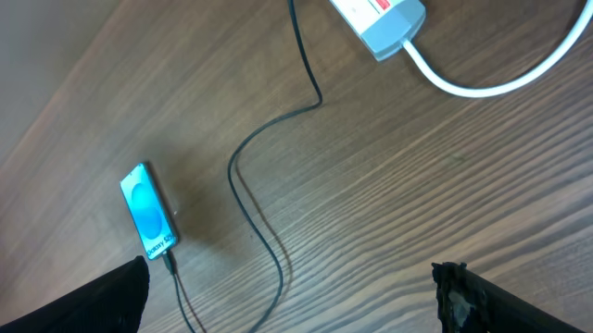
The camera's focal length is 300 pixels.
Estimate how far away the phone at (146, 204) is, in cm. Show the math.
Physical size ≈ 14.5 cm
Endpoints: (132, 169), (165, 251)
Apparent size = √((165 - 132)² + (251 - 169)²) = 88 px
Distance from the camera = focal length · physical size / apparent size = 300 · 14.5 / 88 = 49.4 cm
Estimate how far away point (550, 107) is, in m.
0.27
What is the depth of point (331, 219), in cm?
35.0
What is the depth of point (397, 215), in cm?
31.8
